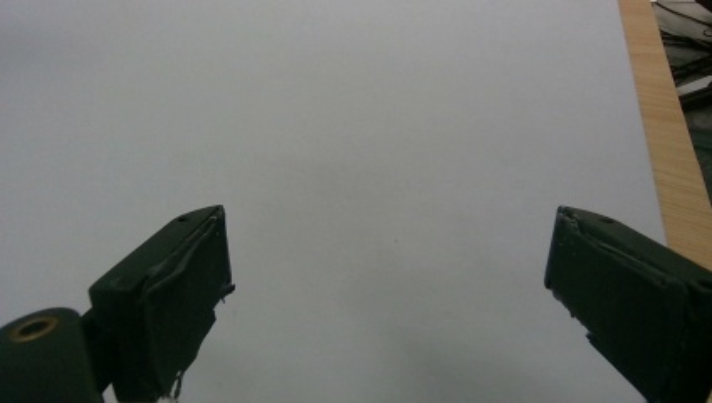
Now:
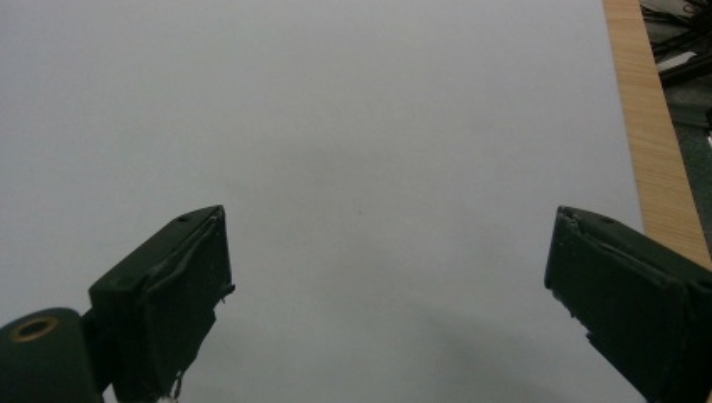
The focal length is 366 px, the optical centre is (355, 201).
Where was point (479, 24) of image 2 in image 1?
[505, 59]
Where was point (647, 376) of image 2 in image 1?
on the gripper
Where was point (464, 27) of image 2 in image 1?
[491, 62]
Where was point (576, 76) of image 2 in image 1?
[601, 112]
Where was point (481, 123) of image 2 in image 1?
[509, 157]
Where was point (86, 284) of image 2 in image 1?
hidden
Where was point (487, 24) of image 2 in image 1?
[514, 59]
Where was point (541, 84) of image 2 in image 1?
[567, 119]
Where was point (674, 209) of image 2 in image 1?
[701, 245]
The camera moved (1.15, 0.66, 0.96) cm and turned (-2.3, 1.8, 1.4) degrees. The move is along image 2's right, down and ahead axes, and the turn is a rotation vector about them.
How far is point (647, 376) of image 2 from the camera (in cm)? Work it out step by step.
Match in image 1: it moves with the camera, so can't triangulate
Depth ~ 6.5 cm
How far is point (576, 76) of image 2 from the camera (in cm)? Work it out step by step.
Match in image 1: (601, 112)
Lens distortion: small
Corrected for the turn = (601, 112) rotated by (2.3, -1.8, -1.4) degrees = (585, 92)
Parallax in y = 92 - 76 = 16 px
Pixels from centre = 92 - 201 = -109 px
Depth = (focal length * move down - pixels from centre * move ahead) / parallax = (366 * 0.66 - (-109) * 0.96) / 16 = (241.56 - (-104.64)) / 16 = 346.2 / 16 = 21.6 cm
